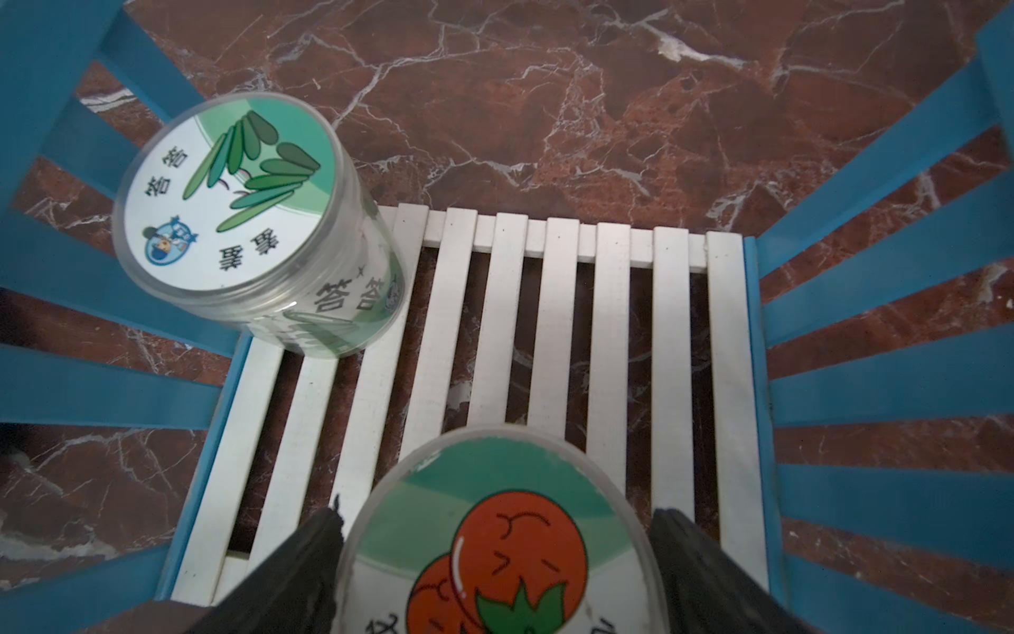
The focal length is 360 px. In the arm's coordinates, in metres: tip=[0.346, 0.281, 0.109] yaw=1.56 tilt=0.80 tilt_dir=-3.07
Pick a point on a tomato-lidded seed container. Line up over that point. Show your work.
Tomato-lidded seed container: pixel (510, 549)
Where the gripper would land: (498, 523)
Error right in the picture ≈ 0.003 m
Error up in the picture ≈ -0.005 m
Picture right, in the arm's axes = (cos(yaw), sin(yaw)) = (cos(1.56), sin(1.56)) = (0.011, 1.000)
Picture up, in the arm's axes = (-sin(yaw), cos(yaw)) = (-1.000, 0.011)
Move = error right · picture right + error up · picture up = 0.003 · (0.011, 1.000) + (-0.005) · (-1.000, 0.011) = (0.005, 0.003) m
New position = tip + move = (0.346, 0.281) + (0.005, 0.003) = (0.351, 0.284) m
Distance to move = √(0.005² + 0.003²) = 0.006 m
Lined up already (within 0.02 m)? 0.006 < 0.02, so yes
